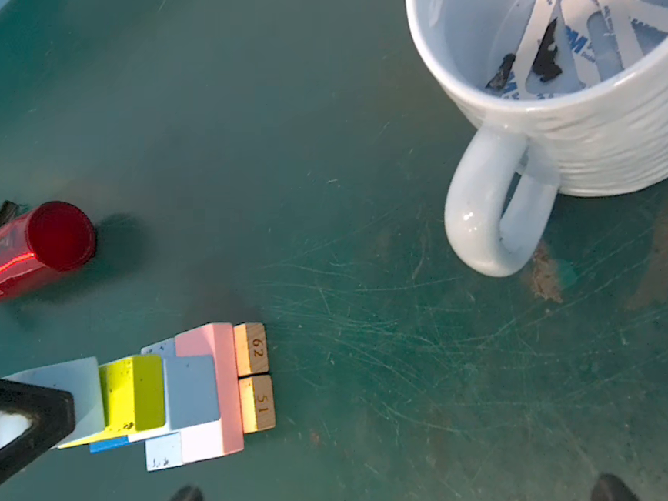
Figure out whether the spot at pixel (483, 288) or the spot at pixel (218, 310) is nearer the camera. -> spot at pixel (483, 288)
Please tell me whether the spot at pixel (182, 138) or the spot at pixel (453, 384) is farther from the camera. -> spot at pixel (182, 138)
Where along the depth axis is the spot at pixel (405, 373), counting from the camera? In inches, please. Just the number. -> 9.4
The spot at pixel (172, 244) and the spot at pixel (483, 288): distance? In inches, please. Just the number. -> 8.4
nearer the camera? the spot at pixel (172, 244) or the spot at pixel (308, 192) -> spot at pixel (308, 192)
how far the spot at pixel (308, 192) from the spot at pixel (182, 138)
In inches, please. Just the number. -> 4.7
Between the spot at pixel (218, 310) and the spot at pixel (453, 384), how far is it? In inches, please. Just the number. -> 6.0
